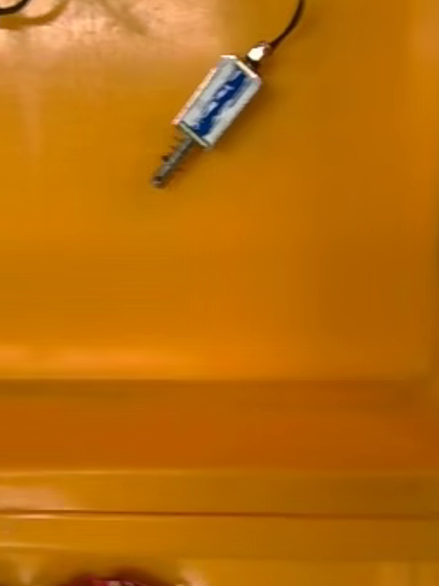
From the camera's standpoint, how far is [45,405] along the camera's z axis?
0.257 metres

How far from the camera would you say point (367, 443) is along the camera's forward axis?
22.0 centimetres

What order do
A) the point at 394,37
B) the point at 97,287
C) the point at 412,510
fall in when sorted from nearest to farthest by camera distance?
1. the point at 412,510
2. the point at 394,37
3. the point at 97,287

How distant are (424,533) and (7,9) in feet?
0.711

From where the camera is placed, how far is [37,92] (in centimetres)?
24.8

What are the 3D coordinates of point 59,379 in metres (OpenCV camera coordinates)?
(-0.064, 0.035, 0.272)

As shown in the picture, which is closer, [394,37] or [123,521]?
[123,521]

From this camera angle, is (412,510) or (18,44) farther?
(18,44)

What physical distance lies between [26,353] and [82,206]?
63 mm

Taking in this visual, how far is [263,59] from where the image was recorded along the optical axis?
232 millimetres

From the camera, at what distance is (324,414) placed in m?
0.241

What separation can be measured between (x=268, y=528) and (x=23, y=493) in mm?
78

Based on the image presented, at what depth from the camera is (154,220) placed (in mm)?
255

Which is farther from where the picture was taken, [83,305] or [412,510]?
[83,305]

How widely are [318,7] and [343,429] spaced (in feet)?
0.475

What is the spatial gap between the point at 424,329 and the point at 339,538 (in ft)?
0.294

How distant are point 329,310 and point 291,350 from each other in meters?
0.021

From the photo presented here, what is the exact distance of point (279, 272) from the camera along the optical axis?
0.842 ft

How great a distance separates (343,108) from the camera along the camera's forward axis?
24.1 centimetres

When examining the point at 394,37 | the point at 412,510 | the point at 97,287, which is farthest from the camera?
the point at 97,287

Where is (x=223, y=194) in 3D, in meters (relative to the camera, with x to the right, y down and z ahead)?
(0.002, -0.036, 0.251)

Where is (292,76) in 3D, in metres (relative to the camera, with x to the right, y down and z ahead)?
(0.026, -0.076, 0.240)

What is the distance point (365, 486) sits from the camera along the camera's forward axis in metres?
0.205
